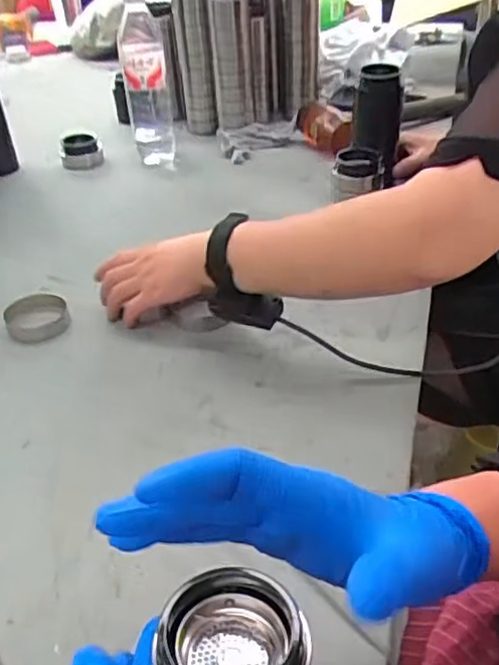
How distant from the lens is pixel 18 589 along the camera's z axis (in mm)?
425

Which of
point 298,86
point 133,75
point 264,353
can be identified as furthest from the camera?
point 298,86

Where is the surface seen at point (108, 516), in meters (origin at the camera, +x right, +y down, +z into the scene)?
(-0.061, 0.080, 0.270)

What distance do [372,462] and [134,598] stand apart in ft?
0.725

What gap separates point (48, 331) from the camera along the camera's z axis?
2.267 ft

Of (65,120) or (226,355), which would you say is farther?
(65,120)

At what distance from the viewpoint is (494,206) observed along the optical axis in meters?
0.517

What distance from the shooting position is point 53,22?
6.181 feet

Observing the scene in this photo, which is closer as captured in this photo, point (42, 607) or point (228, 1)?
point (42, 607)

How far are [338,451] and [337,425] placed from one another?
2.9cm

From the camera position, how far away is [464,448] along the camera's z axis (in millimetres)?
1125

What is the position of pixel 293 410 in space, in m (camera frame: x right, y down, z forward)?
(0.039, 0.072, 0.569)

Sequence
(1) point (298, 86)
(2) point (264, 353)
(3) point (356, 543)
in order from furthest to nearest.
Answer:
(1) point (298, 86), (2) point (264, 353), (3) point (356, 543)

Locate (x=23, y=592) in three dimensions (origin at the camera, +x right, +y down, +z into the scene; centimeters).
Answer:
(-15.6, 18.0, 42.4)

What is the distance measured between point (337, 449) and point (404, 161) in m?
0.516

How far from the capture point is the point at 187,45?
108.5cm

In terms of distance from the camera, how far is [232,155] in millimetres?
1042

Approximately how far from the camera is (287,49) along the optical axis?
3.652 feet

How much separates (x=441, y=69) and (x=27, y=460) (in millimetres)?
1229

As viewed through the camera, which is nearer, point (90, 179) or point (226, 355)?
point (226, 355)

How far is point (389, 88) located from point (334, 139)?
0.364 feet

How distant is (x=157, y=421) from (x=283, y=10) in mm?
779

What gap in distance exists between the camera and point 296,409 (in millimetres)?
569
